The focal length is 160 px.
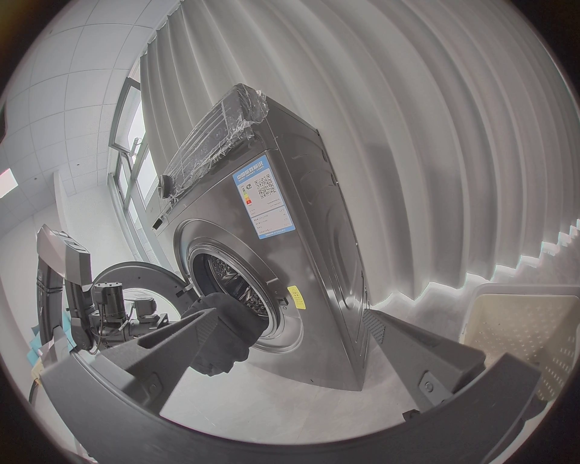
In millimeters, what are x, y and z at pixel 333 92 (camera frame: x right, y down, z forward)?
(168, -539, 474)

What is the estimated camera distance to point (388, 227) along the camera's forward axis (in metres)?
0.585

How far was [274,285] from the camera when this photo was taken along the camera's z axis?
11.27 inches

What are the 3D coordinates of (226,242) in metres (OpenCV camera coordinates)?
(-0.129, 0.022, 0.302)

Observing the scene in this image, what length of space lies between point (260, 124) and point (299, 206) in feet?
0.416

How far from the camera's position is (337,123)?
0.497 meters

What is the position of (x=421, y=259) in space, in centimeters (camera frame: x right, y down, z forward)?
(54.9, 11.7, 53.7)

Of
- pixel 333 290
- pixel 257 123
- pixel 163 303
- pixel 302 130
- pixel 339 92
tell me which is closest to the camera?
pixel 257 123

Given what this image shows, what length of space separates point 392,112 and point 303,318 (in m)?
0.686

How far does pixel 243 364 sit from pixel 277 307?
2.049ft

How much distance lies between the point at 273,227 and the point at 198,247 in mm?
248

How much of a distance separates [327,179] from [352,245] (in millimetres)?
219

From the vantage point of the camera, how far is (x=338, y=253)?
0.330 metres

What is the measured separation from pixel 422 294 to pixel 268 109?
0.905 metres

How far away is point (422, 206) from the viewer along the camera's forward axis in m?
0.490

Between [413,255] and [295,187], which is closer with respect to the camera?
[295,187]

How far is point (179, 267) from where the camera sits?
18.46 inches

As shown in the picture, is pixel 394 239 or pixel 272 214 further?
pixel 394 239

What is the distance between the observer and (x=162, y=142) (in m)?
0.851

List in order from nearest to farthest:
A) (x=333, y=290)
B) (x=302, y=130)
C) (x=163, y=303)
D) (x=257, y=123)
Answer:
(x=257, y=123) → (x=333, y=290) → (x=302, y=130) → (x=163, y=303)

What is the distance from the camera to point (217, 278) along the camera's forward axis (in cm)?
53.3

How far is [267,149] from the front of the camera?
0.190 metres

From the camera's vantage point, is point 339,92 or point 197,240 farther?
point 339,92
